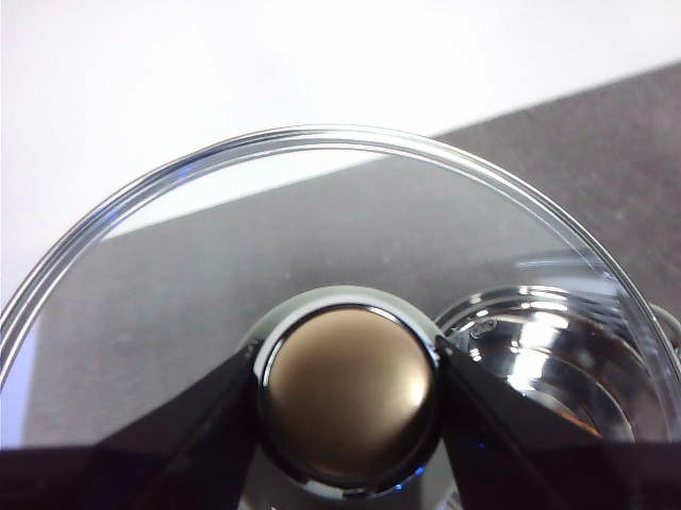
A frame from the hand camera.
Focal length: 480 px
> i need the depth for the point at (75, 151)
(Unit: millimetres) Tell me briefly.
Seen from the camera, the point at (75, 151) lies at a depth of 692mm.
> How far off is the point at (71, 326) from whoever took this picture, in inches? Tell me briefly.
Measured from the camera, the point at (71, 326) is 27.7in away.
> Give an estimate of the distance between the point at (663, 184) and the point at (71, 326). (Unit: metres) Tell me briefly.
Straight-line distance, the point at (663, 184) to the point at (71, 326): 0.887m.
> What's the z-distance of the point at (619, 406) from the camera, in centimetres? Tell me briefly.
The point at (619, 406) has a depth from the camera of 40.5cm.
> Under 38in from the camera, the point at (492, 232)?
Yes
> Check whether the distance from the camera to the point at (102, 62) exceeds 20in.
Yes
